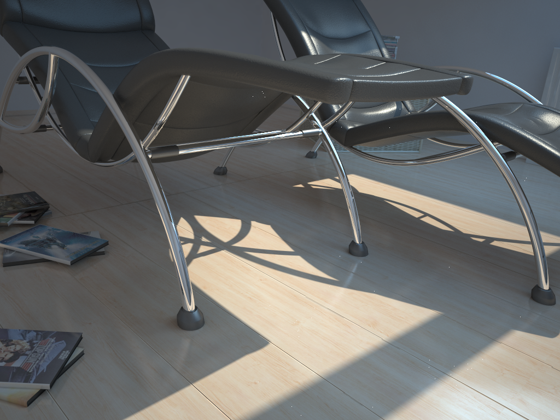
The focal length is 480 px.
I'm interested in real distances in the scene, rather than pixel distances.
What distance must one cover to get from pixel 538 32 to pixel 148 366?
3.51 m

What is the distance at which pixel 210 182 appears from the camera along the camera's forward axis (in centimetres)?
256

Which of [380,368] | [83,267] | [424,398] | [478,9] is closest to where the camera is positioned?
[424,398]

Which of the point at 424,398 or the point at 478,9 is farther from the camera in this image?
the point at 478,9

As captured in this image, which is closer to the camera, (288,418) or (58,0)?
(288,418)

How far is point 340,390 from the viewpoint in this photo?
3.67 ft

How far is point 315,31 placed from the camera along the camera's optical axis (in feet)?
7.62

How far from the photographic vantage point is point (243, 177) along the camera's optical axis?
8.80ft

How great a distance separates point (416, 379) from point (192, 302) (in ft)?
1.99

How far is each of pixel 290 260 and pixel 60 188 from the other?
4.10 feet

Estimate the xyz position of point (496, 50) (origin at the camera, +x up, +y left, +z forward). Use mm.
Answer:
(1197, -1624, 3642)

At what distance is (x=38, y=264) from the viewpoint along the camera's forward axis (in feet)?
5.20

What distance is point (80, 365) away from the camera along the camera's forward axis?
1139 mm

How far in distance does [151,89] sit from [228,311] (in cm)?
67

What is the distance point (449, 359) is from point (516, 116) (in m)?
1.14

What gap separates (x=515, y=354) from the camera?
4.26 feet

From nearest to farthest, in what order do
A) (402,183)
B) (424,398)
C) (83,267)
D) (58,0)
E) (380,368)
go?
1. (424,398)
2. (380,368)
3. (83,267)
4. (58,0)
5. (402,183)

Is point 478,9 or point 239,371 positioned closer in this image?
point 239,371

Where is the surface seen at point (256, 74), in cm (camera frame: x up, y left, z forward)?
(29, 5, 103)

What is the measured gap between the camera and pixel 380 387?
114cm

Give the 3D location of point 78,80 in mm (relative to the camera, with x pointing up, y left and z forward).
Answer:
(520, 810, 1949)

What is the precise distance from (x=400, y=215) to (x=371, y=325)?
989 mm

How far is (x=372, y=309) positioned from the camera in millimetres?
1466
